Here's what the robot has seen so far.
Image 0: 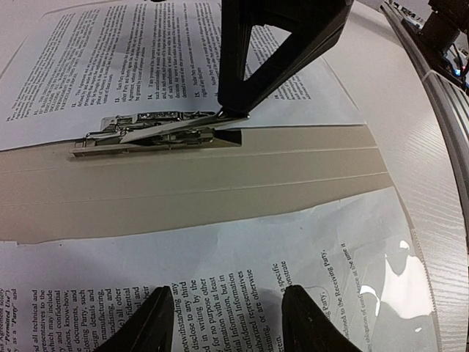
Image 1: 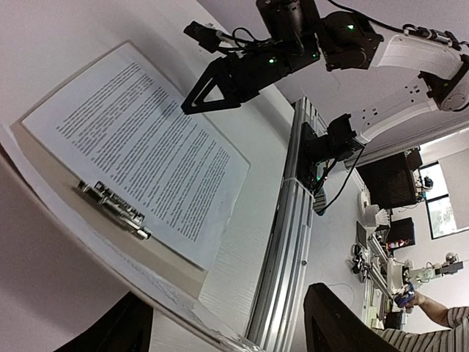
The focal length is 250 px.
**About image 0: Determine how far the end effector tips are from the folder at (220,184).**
6.2 cm.

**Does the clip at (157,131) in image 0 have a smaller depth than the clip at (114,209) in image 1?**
Yep.

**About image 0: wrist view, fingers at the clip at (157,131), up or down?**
Up.

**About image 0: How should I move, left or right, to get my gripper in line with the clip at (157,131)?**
Left.

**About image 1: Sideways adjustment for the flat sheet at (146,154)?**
Left: 10.8 cm.

